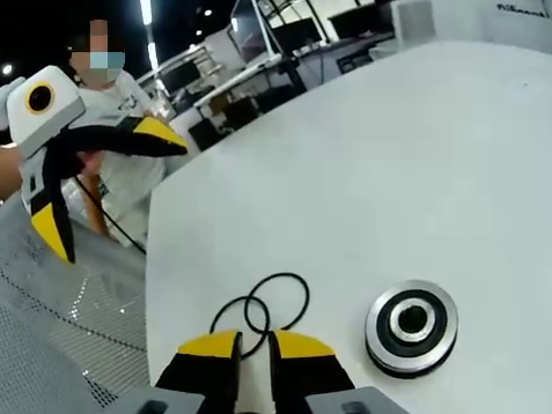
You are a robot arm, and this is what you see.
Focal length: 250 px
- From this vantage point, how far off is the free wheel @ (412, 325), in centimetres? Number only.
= 8.0
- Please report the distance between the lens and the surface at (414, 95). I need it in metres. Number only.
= 0.304
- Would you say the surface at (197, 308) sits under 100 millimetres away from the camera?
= No
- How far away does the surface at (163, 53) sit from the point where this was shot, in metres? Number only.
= 3.693
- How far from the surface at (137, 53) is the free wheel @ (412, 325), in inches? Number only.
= 187.7
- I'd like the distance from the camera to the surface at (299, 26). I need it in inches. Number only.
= 79.2
